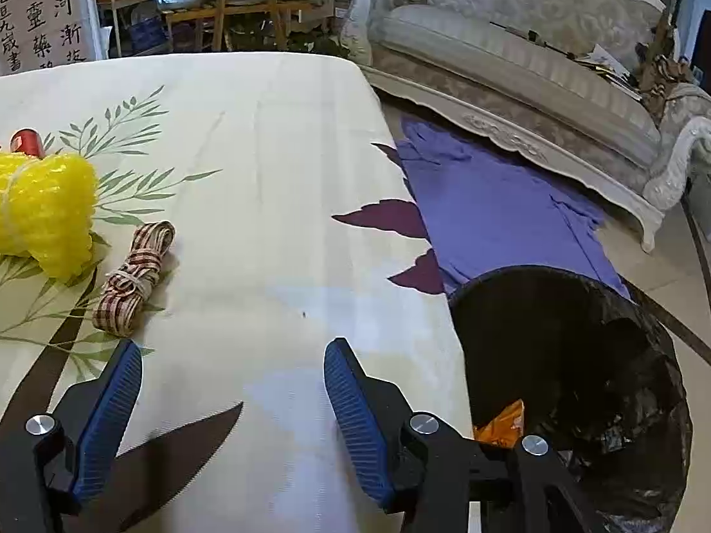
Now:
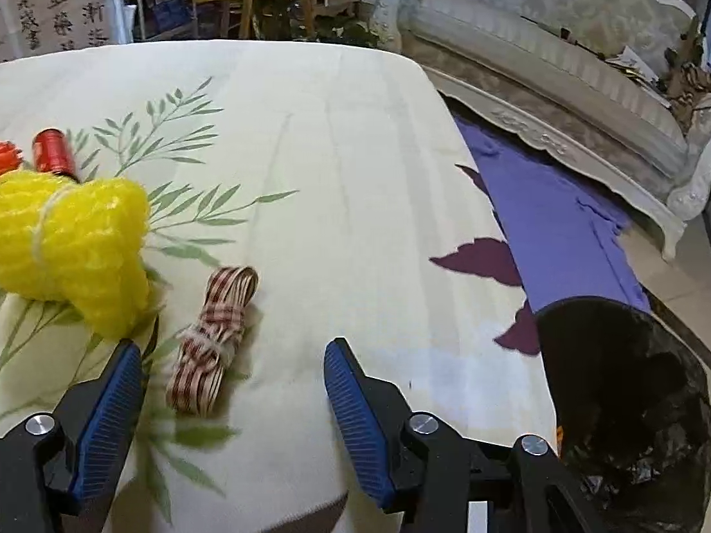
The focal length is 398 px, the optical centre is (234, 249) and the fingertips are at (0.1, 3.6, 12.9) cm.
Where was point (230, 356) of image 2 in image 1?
[146, 289]
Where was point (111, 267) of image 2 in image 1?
[56, 216]
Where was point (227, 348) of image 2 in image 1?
[144, 282]
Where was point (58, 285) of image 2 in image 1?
[20, 238]
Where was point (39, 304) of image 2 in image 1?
[8, 259]
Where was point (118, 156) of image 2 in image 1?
[77, 152]
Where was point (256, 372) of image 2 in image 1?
[171, 305]
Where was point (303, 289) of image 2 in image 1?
[216, 243]
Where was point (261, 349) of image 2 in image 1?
[176, 287]
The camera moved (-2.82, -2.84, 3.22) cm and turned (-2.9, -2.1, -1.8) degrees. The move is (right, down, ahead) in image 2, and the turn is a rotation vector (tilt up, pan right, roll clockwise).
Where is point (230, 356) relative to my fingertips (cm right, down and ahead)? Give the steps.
In image 1: (146, 289)
Lens distortion: small
With the camera's turn undone = (146, 289) rotated by (2.9, 2.1, 1.8) degrees = (161, 266)
Parallax in y = 266 - 356 = -90 px
Pixels from centre = 266 - 249 = 17 px
Depth = (focal length * move down - pixels from centre * move ahead) / parallax = (398 * (-2.84) - 17 * 3.22) / (-90) = (-1130.32 - 54.74) / (-90) = -1185.06 / (-90) = 13.2 cm
Right of the camera = (x - centre x) * depth / focal length = (230 - 234) * 13.2 / 398 = -0.1 cm
Down from the camera = (y - centre y) * depth / focal length = (356 - 249) * 13.2 / 398 = 3.5 cm
From the fingertips = (right, down, depth) - fingertips = (-0.1, 3.5, 13.2) - (0.1, 3.6, 12.9) = (-0.2, -0.1, 0.3) cm
Between the fingers? yes
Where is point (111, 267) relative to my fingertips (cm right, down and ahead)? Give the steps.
In image 1: (56, 216)
Lens distortion: small
With the camera's turn undone = (56, 216) rotated by (2.9, 2.1, 1.8) degrees = (74, 191)
Parallax in y = 191 - 267 = -76 px
Pixels from centre = 191 - 249 = -58 px
Depth = (focal length * move down - pixels from centre * move ahead) / parallax = (398 * (-2.84) - (-58) * 3.22) / (-76) = (-1130.32 - (-186.76)) / (-76) = -943.56 / (-76) = 12.4 cm
Right of the camera ≈ -4.0 cm
Down from the camera ≈ 0.6 cm
From the fingertips = (right, down, depth) - fingertips = (-4.0, 0.6, 12.4) - (0.1, 3.6, 12.9) = (-4.1, -3.0, -0.5) cm
Between the fingers? no
